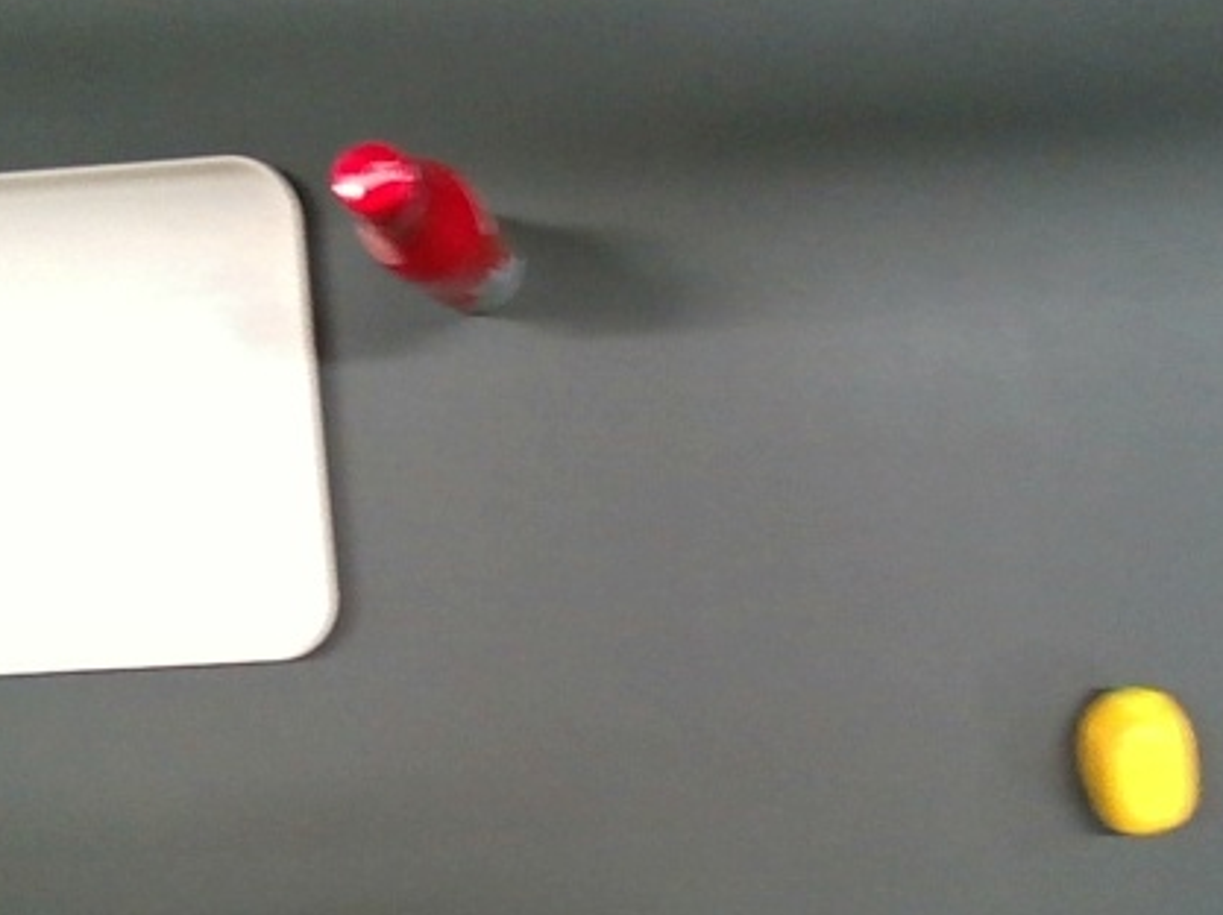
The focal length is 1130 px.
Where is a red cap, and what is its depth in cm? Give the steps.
Pixel: (373, 177)
Opposite edges: (348, 150), (404, 206)
Apparent span = sqrt((404 - 348)**2 + (206 - 150)**2) = 79 px
True span ~ 2.9 cm
Depth = focal length * true span / apparent span = 1130 * 2.9 / 79 = 41.5 cm
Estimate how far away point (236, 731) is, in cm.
63.3
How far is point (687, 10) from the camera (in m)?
0.574
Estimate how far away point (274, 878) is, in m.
0.644
